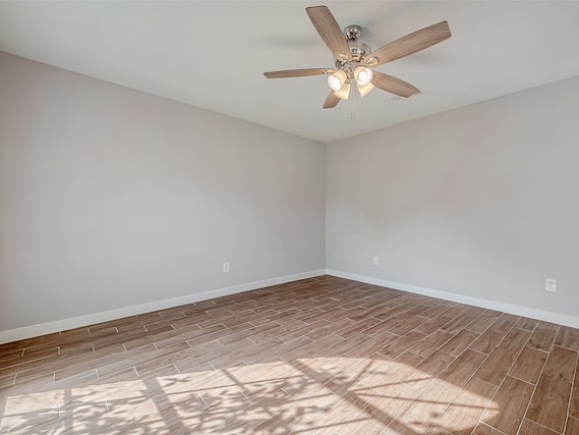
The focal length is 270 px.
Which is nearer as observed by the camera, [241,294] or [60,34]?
[60,34]

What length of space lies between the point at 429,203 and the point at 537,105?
4.96 feet

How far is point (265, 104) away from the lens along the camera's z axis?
337cm

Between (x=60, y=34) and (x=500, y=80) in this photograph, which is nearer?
(x=60, y=34)

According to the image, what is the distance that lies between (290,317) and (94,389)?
173cm

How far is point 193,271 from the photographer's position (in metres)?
3.53

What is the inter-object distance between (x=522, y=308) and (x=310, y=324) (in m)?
2.35

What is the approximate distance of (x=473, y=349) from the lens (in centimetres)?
221

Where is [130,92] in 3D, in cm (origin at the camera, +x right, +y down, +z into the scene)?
(-172, -136, 306)

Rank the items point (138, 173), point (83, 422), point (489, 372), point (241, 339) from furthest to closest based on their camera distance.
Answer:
1. point (138, 173)
2. point (241, 339)
3. point (489, 372)
4. point (83, 422)

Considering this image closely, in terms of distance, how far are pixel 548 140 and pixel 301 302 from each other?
10.7 feet

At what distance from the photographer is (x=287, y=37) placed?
6.92 feet

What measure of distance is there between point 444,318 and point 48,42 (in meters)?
4.44

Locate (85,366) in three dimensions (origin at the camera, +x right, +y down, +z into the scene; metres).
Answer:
(-1.50, 1.10, 2.10)

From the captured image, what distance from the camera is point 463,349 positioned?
2.21 meters

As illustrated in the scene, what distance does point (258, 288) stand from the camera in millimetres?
4111

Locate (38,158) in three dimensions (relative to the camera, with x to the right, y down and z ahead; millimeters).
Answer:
(-2273, -536, 2600)

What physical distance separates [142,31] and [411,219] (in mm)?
3651

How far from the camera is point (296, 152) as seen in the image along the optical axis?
4.64 metres

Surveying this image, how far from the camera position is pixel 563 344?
2.24 m

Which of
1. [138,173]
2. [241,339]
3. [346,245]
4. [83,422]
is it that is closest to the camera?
[83,422]

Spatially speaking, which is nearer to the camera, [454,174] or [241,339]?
[241,339]

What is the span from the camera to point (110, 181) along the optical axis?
295cm
